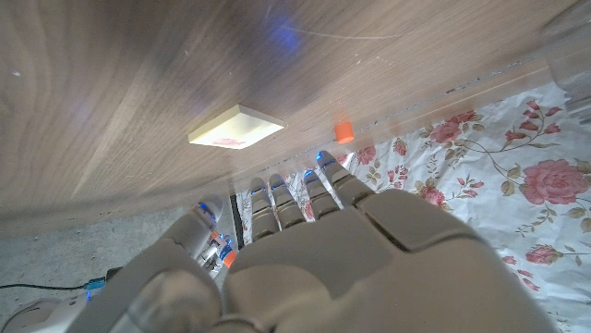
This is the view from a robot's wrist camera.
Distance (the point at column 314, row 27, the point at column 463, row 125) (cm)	55
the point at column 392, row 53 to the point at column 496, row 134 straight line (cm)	47
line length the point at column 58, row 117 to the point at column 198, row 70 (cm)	11
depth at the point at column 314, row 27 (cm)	12
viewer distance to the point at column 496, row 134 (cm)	46
